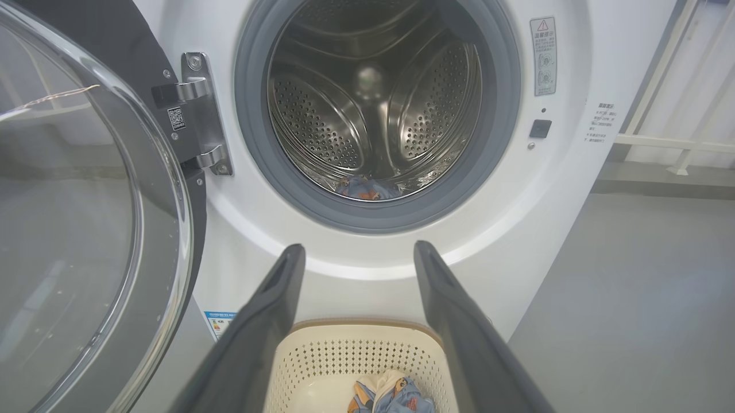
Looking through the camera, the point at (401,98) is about 649 millimetres away.
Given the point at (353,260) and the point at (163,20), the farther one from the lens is the point at (353,260).
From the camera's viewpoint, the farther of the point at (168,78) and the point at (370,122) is the point at (370,122).
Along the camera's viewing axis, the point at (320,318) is 482 millimetres out.
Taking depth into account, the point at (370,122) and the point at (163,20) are 459 millimetres apart.
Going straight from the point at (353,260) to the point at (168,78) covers 324 millimetres.
